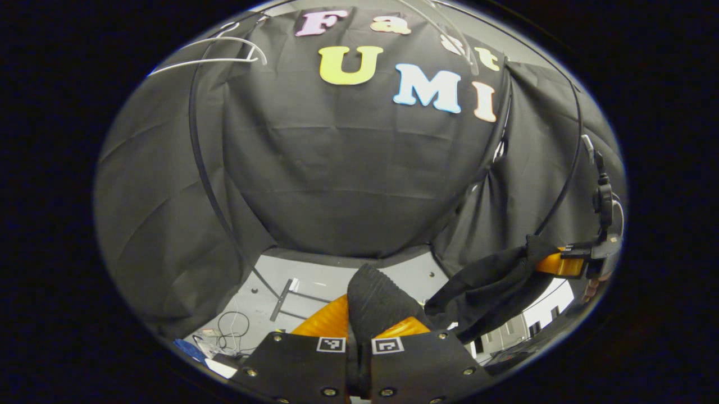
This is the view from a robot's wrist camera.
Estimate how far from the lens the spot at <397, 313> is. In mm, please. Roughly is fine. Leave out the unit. 90
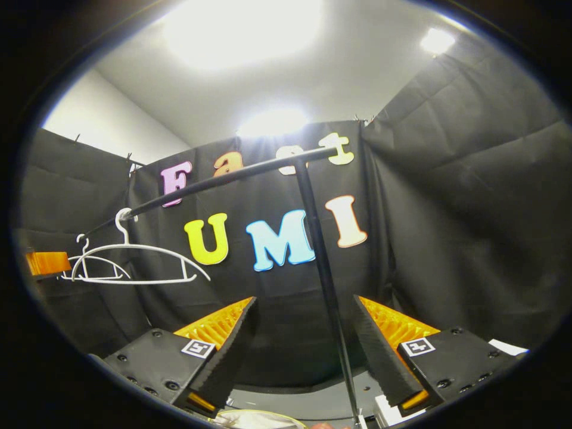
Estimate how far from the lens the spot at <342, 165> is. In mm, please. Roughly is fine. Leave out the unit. 1038
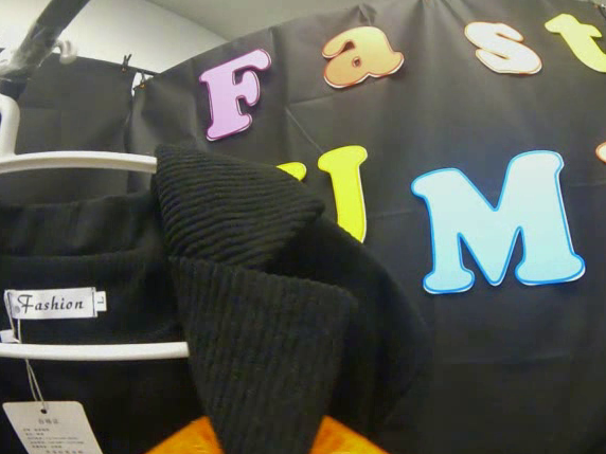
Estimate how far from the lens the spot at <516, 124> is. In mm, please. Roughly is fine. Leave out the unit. 616
